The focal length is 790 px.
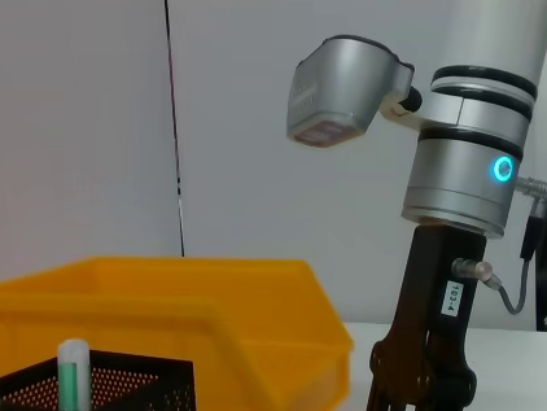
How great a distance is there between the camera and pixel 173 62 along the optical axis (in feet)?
2.982

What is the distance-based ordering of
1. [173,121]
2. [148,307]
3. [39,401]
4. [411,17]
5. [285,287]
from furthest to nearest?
[173,121]
[411,17]
[285,287]
[148,307]
[39,401]

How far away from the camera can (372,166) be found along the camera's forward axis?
85.0cm

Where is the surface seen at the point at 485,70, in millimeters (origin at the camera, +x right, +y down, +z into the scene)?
(109, -69, 407)

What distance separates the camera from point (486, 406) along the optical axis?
580mm

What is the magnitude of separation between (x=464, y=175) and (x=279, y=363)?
0.729 ft

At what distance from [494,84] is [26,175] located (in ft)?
1.425

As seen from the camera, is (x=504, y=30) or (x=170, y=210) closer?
(x=504, y=30)

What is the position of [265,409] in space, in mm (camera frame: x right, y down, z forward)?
(-5, 114, 437)

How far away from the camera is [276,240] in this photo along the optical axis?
897mm

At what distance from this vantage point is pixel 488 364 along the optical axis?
678 mm

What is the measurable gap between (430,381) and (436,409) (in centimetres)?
1.6

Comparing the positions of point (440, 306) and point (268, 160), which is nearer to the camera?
point (440, 306)

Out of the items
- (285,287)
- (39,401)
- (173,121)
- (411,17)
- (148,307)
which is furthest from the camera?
(173,121)

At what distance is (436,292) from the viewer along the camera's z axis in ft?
1.306

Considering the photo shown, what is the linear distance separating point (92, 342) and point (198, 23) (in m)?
0.499

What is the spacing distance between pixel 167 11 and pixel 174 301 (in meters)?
0.530

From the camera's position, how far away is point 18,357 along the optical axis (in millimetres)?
510

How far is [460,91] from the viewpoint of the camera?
1.344ft

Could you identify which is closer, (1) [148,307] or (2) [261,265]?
(1) [148,307]

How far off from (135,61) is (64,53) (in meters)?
0.118

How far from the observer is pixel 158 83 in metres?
0.889

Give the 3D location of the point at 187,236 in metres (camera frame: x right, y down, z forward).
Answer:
(-0.101, 0.037, 0.933)
